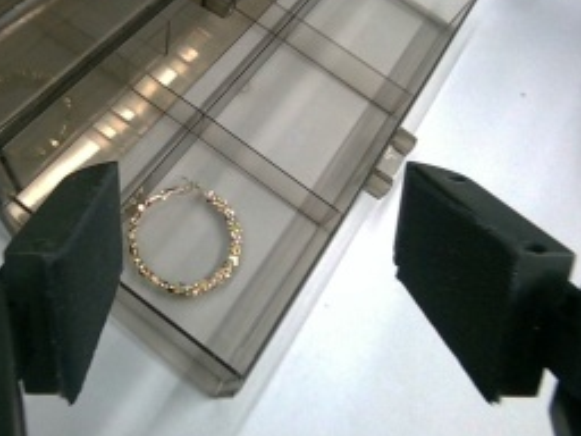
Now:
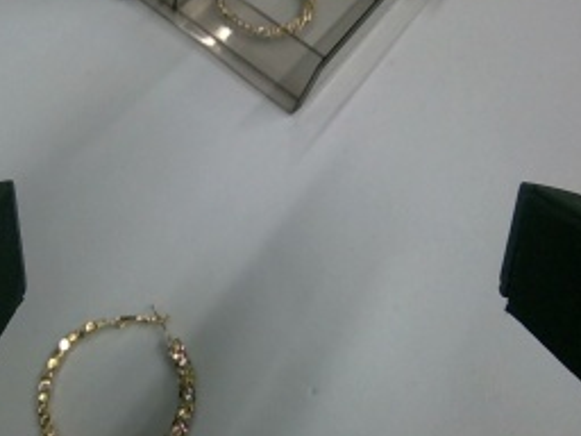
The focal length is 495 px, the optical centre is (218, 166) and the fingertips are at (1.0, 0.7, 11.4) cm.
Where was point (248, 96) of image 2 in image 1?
[166, 377]
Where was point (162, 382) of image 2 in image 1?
out of view
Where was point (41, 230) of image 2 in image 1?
out of view
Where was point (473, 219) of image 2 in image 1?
out of view
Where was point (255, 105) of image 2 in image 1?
[172, 388]
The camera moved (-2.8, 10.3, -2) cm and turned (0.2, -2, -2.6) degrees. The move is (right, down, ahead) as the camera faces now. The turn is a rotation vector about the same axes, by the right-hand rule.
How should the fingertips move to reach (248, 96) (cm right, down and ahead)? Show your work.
Match in image 1: (166, 377)
Lens distortion: small
With the camera's turn undone = (166, 377) rotated by (-0.2, 2, 2.6) degrees = (174, 376)
Shift in y = 376 − 96 = 280 px
Pixels from centre = 376 − 166 = 210 px
Depth = (focal length × move down − pixels from centre × move ahead) / shift = (495 × 10.3 − 210 × (-2)) / 280 = (5098.5 − (-420)) / 280 = 5518.5 / 280 = 19.7 cm
Right of the camera = (x − centre x) × depth / focal length = (248 − 218) × 19.7 / 495 = 1.2 cm
Down from the camera = (y − centre y) × depth / focal length = (96 − 166) × 19.7 / 495 = -2.8 cm
From the fingertips = (right, down, depth) − fingertips = (1.2, -2.8, 19.7) − (1.0, 0.7, 11.4) = (0.2, -3.5, 8.3) cm
Is that point where the fingertips would close? no
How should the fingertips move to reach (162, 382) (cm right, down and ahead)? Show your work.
Match in image 1: out of view, so can't triangulate
Depth ≈ 14.7 cm
Right of the camera = (x − centre x) × depth / focal length = (162 − 218) × 14.7 / 495 = -1.7 cm
Down from the camera = (y − centre y) × depth / focal length = (382 − 166) × 14.7 / 495 = 6.4 cm
From the fingertips = (right, down, depth) − fingertips = (-1.7, 6.4, 14.7) − (1.0, 0.7, 11.4) = (-2.7, 5.7, 3.3) cm
Is that point where the fingertips would close? no
